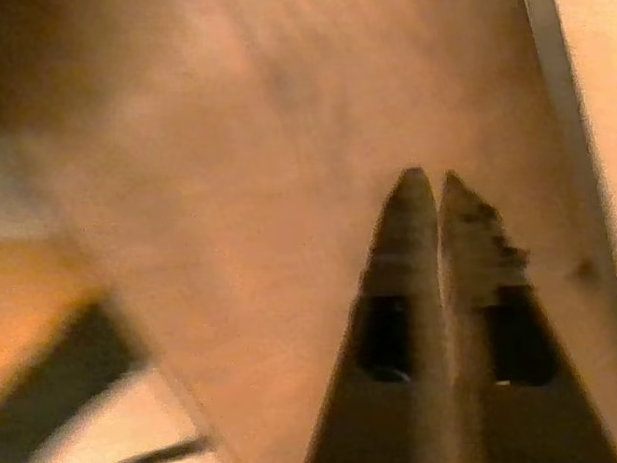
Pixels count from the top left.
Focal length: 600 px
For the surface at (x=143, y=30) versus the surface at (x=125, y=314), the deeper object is the surface at (x=125, y=314).
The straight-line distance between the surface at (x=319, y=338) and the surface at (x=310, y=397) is 72 millimetres.
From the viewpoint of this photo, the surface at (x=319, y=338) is 632 millimetres away.
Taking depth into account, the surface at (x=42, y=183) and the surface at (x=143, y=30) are 165 millimetres apart.
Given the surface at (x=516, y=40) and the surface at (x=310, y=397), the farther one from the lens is the surface at (x=310, y=397).
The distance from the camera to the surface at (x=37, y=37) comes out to 525 millimetres.
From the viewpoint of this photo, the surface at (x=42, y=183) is 567 millimetres away.
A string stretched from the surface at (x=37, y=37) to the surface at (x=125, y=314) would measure 260 millimetres.
